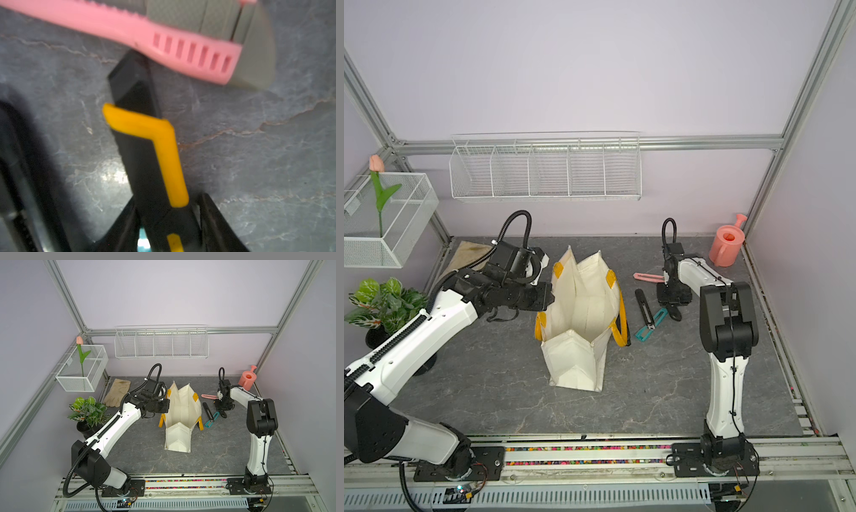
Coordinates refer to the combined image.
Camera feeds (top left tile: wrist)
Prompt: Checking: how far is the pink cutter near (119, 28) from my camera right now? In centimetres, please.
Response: From the lens, the pink cutter near (119, 28) is about 5.6 centimetres away.

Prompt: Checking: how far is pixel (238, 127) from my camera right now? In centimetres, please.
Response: From the lens, pixel (238, 127) is about 7.8 centimetres away.

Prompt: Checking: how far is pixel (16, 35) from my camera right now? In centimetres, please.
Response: From the lens, pixel (16, 35) is about 6.6 centimetres away.

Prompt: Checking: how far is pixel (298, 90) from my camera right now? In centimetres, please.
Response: From the lens, pixel (298, 90) is about 7.2 centimetres away.

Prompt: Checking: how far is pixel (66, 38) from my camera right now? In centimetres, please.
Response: From the lens, pixel (66, 38) is about 6.6 centimetres away.

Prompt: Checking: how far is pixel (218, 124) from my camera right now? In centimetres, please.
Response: From the lens, pixel (218, 124) is about 7.8 centimetres away.

